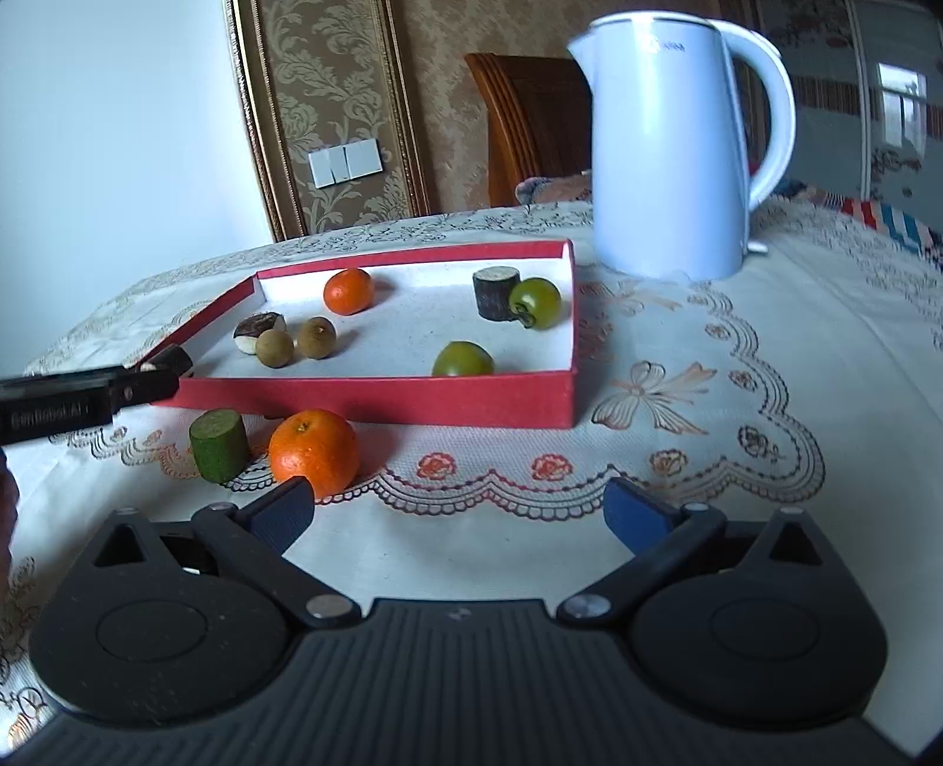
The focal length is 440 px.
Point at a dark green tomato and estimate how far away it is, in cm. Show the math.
Location: (535, 301)
Opposite edges: (519, 283), (555, 323)
Span in pixels = √((555 − 519)² + (323 − 283)²) = 54 px
Actual span ≈ 3.5 cm
Depth = focal length × actual span ÷ span in pixels = 440 × 3.5 ÷ 54 = 28.5 cm
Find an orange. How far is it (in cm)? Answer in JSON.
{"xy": [316, 445], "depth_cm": 18.0}
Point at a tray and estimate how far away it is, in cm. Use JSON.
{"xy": [381, 386], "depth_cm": 21.1}
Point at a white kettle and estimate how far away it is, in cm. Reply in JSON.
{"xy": [676, 195], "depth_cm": 30.5}
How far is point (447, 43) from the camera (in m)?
1.006
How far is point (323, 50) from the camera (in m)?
0.810
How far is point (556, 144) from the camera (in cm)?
118.0
